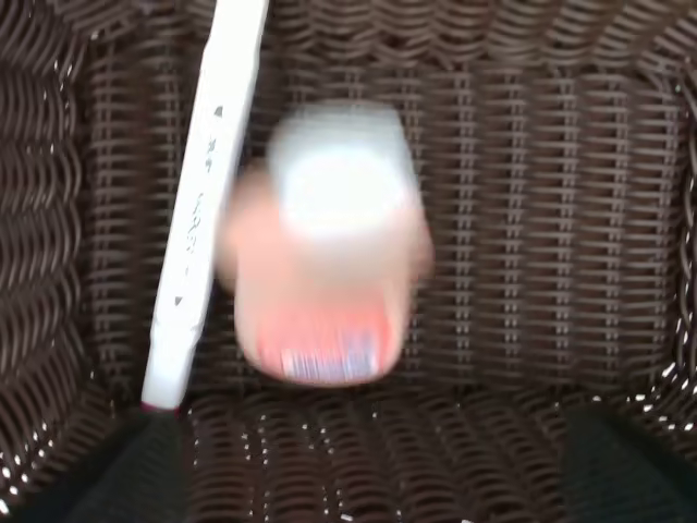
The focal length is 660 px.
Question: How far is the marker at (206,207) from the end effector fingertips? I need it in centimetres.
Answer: 12.4

